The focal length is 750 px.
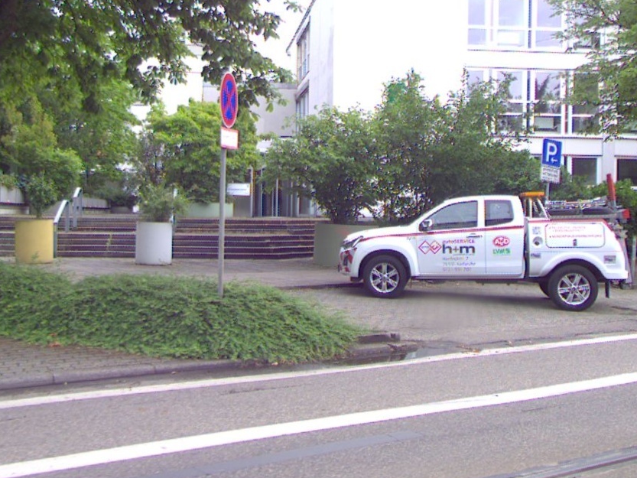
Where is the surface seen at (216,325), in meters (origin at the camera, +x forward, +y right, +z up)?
(8.10, -1.12, -0.89)

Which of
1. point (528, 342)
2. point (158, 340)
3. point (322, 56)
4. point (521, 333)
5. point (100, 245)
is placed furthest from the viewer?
point (322, 56)

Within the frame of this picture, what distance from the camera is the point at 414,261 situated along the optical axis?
1334cm

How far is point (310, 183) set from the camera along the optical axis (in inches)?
728

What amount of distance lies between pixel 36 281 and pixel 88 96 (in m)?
4.78

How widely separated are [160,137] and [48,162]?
220 inches

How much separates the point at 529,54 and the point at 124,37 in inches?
1031

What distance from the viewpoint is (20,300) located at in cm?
842

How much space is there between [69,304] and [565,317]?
7083 millimetres

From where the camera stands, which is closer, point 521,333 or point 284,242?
point 521,333

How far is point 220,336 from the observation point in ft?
26.1

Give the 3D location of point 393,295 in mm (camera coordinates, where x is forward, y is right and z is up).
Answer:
(13216, 1263, -926)

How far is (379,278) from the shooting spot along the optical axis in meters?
13.4

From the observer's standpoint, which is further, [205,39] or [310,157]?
[310,157]

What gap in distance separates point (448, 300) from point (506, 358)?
440 cm

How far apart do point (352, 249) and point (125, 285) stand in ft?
18.7

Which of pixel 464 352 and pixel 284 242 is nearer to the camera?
pixel 464 352

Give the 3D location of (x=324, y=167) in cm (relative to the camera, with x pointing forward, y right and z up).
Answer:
(1832, 11, 168)

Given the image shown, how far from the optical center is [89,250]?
19.5 m

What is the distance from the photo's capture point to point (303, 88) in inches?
1594

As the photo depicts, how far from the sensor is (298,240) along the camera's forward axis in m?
22.1

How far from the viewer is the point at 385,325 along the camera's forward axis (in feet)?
33.3

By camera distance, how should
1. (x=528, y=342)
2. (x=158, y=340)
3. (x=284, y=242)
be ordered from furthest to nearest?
(x=284, y=242), (x=528, y=342), (x=158, y=340)
